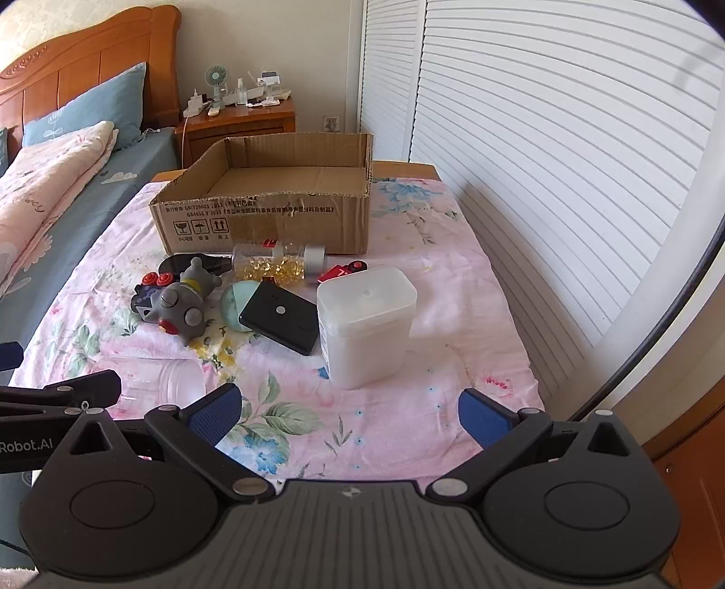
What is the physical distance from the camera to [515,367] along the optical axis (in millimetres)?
279

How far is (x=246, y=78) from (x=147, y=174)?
2.512 feet

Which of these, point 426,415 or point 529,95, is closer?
point 426,415

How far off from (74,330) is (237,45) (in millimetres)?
1486

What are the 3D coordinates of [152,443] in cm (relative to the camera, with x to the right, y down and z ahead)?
(-5.4, 3.6, 7.5)

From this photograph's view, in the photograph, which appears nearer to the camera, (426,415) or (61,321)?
(426,415)

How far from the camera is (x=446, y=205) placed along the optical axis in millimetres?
472

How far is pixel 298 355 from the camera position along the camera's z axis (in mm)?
288

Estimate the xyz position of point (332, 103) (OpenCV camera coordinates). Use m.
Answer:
(-0.101, -1.031, 1.447)

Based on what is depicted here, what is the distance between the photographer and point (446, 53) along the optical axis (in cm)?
57.4

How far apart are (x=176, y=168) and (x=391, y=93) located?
2.812 feet

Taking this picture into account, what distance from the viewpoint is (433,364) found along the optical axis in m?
0.283

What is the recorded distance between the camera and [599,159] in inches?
12.06

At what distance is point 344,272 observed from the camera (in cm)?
32.3

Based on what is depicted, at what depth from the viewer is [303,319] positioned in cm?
29.8

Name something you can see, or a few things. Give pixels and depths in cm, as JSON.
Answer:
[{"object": "white lidded tub", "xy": [366, 319], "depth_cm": 21.3}]

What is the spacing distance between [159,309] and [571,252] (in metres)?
0.502

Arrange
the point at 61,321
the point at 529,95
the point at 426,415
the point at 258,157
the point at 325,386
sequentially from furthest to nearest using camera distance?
the point at 258,157
the point at 529,95
the point at 61,321
the point at 325,386
the point at 426,415
